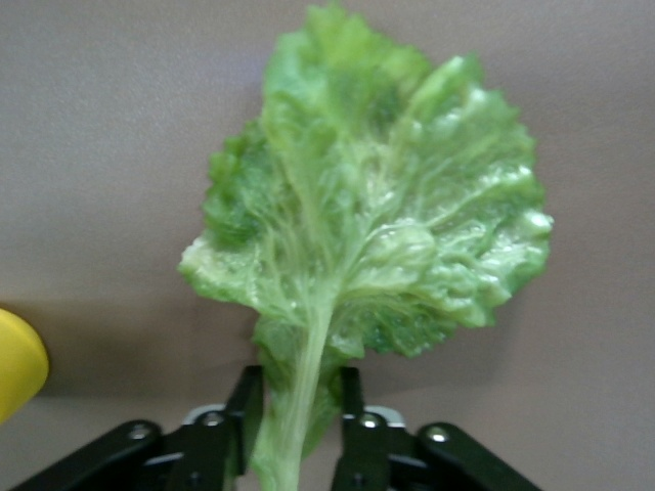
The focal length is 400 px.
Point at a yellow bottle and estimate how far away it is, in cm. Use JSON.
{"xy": [24, 357], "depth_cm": 15.3}
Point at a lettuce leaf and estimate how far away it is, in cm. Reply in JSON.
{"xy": [374, 217], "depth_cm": 11.5}
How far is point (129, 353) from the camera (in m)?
0.167
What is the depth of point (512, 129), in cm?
11.4
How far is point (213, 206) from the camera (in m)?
0.124
